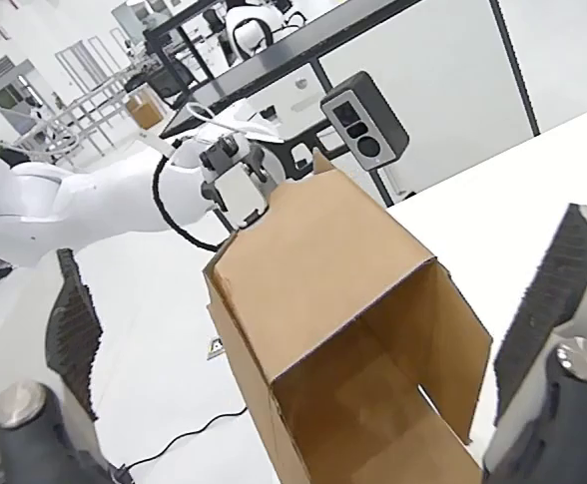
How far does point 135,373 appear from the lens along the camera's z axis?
2138 millimetres

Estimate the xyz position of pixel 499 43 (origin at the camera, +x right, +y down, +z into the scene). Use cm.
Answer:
(42.2, -41.0, 94.5)

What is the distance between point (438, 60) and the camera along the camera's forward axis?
96.2 cm

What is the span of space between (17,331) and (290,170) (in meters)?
0.32

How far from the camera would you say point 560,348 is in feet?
0.24

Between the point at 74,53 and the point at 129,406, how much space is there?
18.067ft

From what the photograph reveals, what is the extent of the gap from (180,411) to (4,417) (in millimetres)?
1826

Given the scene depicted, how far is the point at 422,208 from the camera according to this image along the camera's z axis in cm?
72.3

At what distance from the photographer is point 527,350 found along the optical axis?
0.08m

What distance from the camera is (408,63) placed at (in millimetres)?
965

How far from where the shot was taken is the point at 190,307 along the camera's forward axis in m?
2.34

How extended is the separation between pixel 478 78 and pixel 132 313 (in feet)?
7.27

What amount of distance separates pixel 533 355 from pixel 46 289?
0.10m

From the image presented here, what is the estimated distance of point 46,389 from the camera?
8.2cm

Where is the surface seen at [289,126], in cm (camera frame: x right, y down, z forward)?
(-1.8, -24.5, 103.6)

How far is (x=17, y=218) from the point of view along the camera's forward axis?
1.702 ft

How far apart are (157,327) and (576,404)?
2.44m

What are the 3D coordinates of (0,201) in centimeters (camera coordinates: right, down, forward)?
(-30.6, -4.1, 51.4)
